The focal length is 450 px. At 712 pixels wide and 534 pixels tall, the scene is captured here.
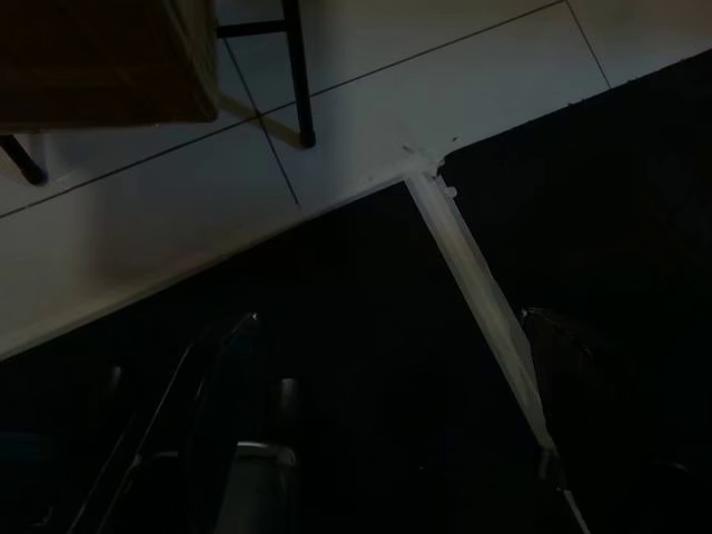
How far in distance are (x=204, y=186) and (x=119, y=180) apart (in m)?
0.135

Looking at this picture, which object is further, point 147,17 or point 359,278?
point 359,278

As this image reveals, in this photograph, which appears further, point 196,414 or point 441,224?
point 441,224

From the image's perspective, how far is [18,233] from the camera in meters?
0.696

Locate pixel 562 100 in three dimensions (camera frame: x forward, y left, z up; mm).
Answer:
(800, -366, 295)

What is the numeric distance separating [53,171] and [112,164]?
9.1cm

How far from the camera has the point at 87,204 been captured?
2.326 feet

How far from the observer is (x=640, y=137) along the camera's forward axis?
80.5cm

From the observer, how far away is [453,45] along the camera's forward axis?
0.798m

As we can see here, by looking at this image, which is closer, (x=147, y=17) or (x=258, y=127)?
(x=147, y=17)

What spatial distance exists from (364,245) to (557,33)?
1.768 feet

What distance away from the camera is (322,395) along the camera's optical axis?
699 millimetres

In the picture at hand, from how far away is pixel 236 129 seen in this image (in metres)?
0.744

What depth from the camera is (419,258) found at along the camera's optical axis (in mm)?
739

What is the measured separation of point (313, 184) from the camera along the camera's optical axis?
2.438 ft

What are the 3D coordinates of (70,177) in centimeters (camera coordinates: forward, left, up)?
(71.1, 46.3, 14.0)

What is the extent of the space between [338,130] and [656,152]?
1.886ft

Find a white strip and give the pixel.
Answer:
[474, 289]
